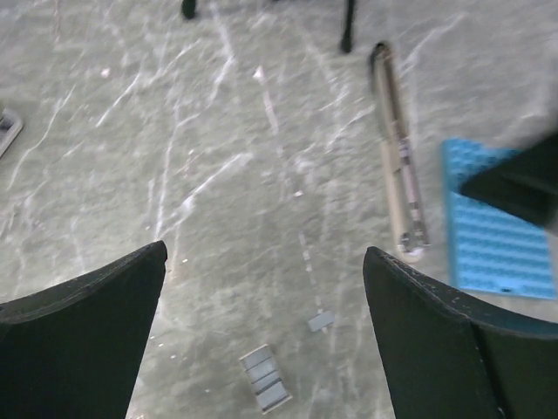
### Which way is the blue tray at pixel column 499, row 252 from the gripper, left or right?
right

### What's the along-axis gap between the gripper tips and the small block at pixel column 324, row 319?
2.2 inches

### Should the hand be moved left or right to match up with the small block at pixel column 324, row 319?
right

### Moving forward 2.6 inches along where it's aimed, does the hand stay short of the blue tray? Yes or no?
yes

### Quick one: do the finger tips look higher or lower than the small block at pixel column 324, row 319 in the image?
higher

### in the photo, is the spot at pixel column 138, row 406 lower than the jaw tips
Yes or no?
yes

